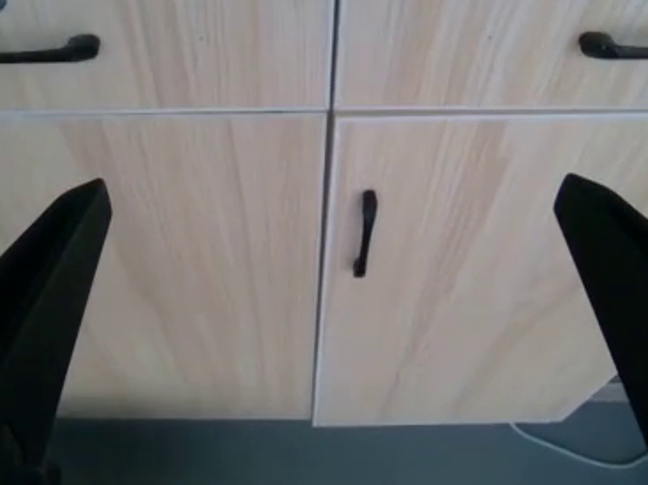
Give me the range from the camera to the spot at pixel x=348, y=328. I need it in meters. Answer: 0.716m
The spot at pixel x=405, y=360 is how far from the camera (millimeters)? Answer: 805mm
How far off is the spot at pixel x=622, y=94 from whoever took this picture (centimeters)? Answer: 43.2cm
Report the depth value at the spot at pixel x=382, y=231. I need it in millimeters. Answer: 560mm
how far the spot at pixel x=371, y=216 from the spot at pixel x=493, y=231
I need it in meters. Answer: 0.133m
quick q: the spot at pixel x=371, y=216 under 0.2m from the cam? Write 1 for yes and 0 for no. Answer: 0
